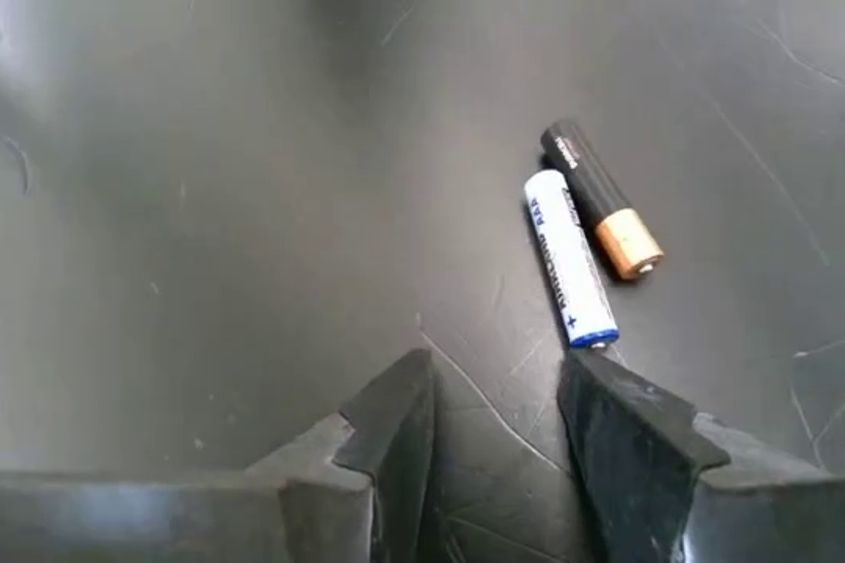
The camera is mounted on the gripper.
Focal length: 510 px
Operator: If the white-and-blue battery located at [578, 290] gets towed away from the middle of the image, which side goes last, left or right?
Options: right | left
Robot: left
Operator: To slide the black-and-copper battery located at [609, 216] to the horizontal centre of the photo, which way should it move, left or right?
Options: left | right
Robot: left
